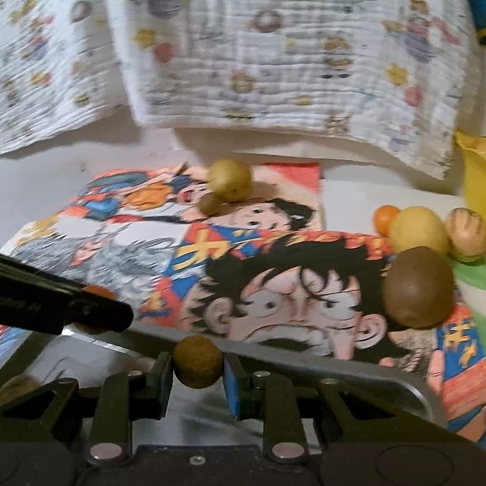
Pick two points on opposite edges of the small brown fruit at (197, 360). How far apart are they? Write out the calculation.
Real size ≈ 2.6 cm
Edge pixels: (196, 335), (200, 388)
Size in the image = √((200 − 196)² + (388 − 335)²) = 53 px
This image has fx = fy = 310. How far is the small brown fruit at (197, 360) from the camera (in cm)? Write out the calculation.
Depth = focal length × real size / size in the image = 310 × 2.6 / 53 = 15.2 cm
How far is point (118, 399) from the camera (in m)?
0.078
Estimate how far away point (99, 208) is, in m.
0.413
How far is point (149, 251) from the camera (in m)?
0.316
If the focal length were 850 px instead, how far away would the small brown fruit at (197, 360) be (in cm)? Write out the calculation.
Depth = focal length × real size / size in the image = 850 × 2.6 / 53 = 41.7 cm
